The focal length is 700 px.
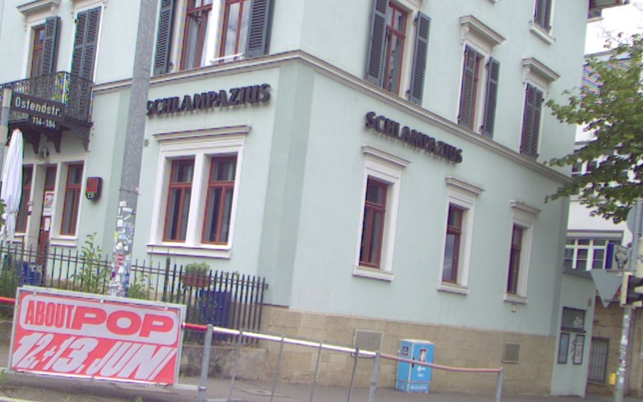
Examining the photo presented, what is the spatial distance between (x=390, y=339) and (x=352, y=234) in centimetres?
244

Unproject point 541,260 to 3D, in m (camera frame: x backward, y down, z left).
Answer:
(-20.05, 1.62, -5.97)

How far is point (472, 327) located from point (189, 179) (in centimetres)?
775

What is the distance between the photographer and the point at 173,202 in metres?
14.7

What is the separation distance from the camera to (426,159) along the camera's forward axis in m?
15.9

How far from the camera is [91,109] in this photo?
16.2 meters

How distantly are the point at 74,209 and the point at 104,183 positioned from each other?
1491mm

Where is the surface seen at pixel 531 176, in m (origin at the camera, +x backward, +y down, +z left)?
(-19.53, -0.56, -5.49)

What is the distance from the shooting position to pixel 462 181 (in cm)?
1667

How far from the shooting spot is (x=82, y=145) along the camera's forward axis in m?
16.2

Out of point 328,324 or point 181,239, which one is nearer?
point 328,324

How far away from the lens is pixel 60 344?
7477mm

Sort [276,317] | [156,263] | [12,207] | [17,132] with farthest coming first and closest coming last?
[17,132]
[156,263]
[12,207]
[276,317]

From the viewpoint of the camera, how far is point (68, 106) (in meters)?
16.4

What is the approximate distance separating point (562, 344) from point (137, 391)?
51.9 feet

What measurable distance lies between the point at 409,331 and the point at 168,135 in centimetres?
651

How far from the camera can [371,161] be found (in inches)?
566

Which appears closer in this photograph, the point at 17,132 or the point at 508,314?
the point at 17,132

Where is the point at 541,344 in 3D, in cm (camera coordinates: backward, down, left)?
(-2002, 386, -606)

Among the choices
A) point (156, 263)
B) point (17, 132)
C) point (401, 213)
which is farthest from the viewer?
point (17, 132)

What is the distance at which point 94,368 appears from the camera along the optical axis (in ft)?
24.8

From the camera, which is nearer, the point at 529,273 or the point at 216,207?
the point at 216,207

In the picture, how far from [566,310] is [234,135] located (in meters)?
12.6
